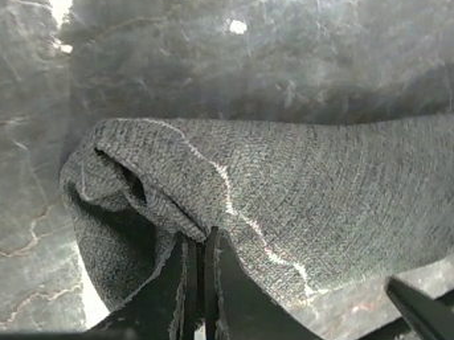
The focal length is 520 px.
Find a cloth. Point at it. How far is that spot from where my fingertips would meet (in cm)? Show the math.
Where the fingertips would meet: at (202, 240), depth ≈ 14.9 cm
Cloth: at (323, 207), depth ≈ 17.1 cm
Ahead = object depth − fingertip depth = 17.1 − 14.9 = 2.2 cm
Right of the fingertips ≈ 3.9 cm
Down from the fingertips ≈ -0.8 cm
Total distance = √(ahead² + right² + down²) = √(2.2² + 3.9² + (-0.8)²) = 4.5 cm
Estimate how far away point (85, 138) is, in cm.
15.2
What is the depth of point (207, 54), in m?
0.168
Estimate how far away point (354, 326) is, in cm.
31.6
